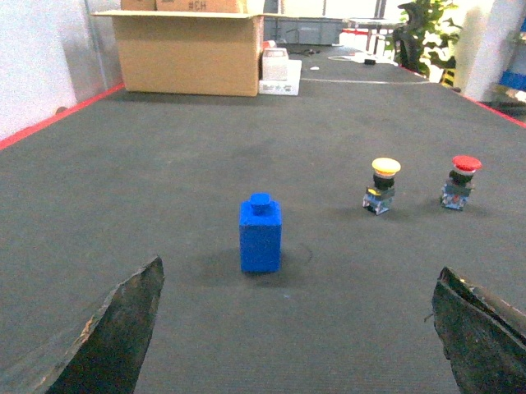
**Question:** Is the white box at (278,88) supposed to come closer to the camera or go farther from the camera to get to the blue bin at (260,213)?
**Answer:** closer

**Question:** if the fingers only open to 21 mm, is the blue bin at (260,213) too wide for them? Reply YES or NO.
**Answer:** YES

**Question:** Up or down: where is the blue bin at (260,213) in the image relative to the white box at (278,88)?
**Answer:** down

